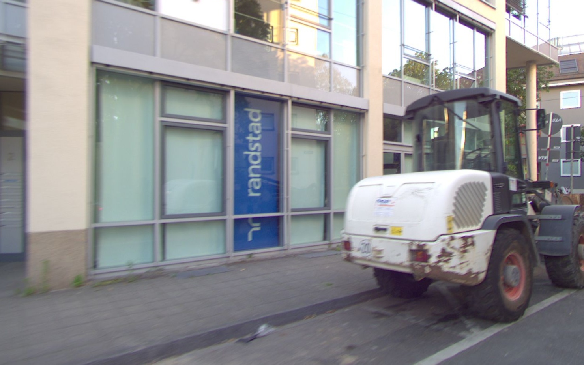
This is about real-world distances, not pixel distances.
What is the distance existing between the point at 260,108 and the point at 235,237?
2486 millimetres

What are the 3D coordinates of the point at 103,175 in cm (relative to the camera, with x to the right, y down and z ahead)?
(-284, -11, 618)

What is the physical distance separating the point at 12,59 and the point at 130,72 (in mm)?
1600

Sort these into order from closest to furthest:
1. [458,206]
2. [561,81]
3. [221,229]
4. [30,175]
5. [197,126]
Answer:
[458,206], [30,175], [197,126], [221,229], [561,81]

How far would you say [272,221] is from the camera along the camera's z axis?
7.96 m

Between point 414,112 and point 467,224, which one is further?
point 414,112

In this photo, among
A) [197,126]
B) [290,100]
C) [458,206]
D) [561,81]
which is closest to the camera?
[458,206]

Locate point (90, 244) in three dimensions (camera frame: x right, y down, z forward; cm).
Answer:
(-288, 85, 588)

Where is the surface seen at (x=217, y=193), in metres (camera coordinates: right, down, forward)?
(-1.33, 0.18, 7.22)

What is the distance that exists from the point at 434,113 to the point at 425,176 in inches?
67.5

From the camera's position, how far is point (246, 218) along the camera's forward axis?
25.1ft

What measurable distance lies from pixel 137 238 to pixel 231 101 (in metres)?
2.73

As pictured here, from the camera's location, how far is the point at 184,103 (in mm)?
6920

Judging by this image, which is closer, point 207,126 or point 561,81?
point 207,126

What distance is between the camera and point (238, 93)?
24.7ft

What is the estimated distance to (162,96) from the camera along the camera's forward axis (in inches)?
257

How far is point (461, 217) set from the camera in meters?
3.86

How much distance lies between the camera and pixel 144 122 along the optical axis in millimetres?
6557

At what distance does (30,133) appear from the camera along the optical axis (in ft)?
17.6

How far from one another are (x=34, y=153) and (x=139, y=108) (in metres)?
1.63

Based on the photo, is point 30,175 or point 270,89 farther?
point 270,89

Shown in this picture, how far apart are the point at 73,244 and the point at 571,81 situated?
39.0 meters

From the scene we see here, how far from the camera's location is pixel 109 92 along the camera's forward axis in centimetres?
628
